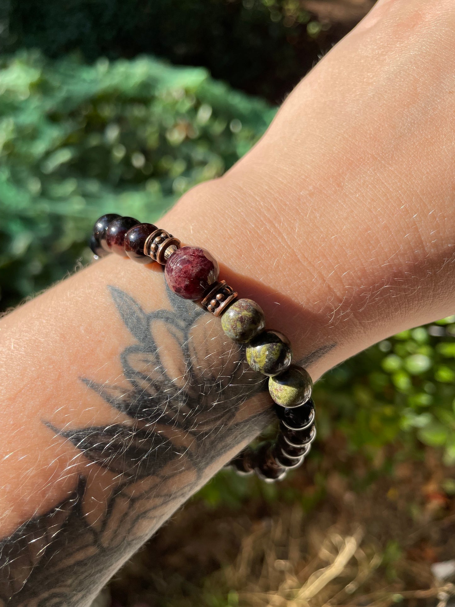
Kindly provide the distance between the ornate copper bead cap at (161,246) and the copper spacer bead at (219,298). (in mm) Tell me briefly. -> Best guess: 15 millimeters.
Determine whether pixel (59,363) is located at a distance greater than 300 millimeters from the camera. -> No.
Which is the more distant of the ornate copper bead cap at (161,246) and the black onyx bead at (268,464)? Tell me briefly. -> The farther one is the black onyx bead.
